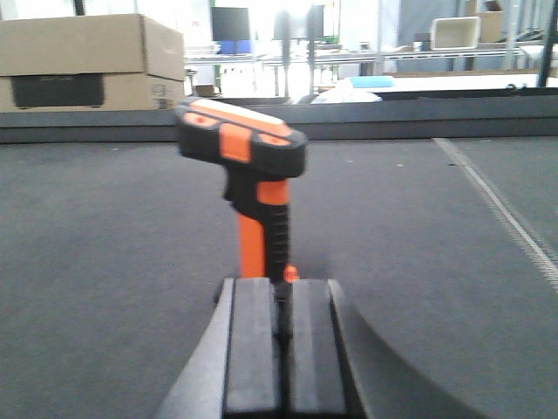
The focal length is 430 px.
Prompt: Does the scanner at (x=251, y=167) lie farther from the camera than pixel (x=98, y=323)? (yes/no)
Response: No

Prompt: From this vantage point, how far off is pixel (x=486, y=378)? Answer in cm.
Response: It's about 29.3 cm away.

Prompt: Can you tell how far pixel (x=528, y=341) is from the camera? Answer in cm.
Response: Its depth is about 32.5 cm.

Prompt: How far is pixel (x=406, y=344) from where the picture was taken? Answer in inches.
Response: Around 13.0 in.

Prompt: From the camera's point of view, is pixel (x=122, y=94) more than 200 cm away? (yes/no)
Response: No

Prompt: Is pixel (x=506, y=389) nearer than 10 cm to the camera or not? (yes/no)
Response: No

